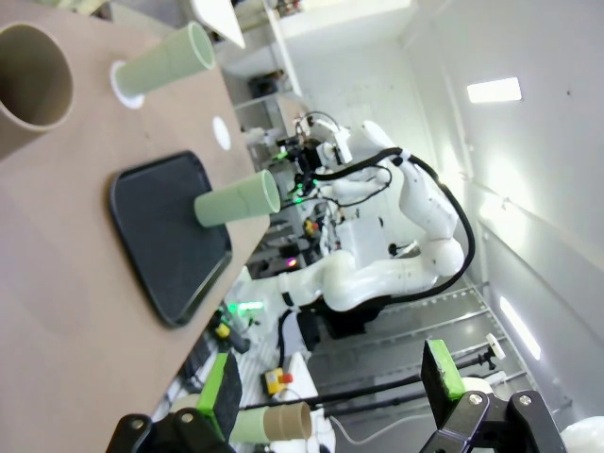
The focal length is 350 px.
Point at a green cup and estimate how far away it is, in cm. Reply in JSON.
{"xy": [238, 198], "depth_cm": 65.0}
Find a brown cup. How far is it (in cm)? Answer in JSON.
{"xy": [33, 75], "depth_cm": 19.0}
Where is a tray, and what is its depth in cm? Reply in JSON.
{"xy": [170, 241], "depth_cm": 56.9}
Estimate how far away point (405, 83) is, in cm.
472.3
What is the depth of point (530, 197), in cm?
276.2
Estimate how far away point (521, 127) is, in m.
2.602
